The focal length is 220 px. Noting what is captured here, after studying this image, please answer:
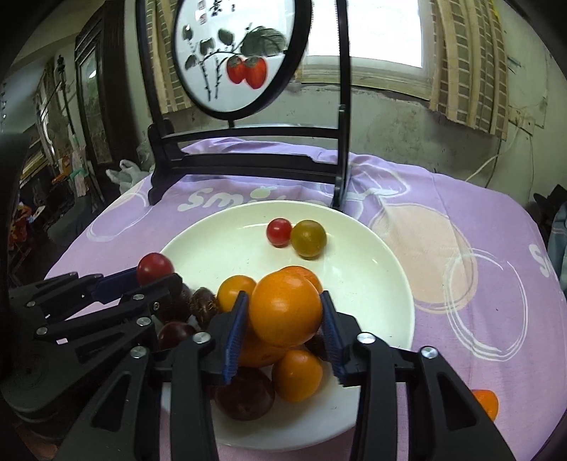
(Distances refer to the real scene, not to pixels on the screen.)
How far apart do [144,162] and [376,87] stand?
138.8 centimetres

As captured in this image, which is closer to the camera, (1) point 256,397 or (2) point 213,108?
(1) point 256,397

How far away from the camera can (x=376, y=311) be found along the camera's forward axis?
0.18m

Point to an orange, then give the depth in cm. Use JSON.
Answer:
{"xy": [286, 306], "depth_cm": 9.5}

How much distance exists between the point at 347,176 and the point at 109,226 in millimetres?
424

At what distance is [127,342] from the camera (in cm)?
6.2

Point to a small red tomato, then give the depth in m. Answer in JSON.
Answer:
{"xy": [279, 231], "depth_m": 0.236}

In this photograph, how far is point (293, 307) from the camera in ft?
0.31

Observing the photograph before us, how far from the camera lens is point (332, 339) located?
8.2 centimetres

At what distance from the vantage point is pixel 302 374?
0.12 metres

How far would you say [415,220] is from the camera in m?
0.25

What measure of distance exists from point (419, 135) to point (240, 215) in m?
0.83

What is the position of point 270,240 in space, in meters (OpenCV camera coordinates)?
(-0.016, -0.002, 0.242)

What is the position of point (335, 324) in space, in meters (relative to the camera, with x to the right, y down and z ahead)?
(0.022, 0.035, 0.087)

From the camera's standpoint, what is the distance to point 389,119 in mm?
696

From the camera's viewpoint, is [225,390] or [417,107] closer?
[225,390]

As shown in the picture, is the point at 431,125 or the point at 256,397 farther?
the point at 431,125

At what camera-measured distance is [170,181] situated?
39.7 centimetres

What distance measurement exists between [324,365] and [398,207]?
9.17 inches
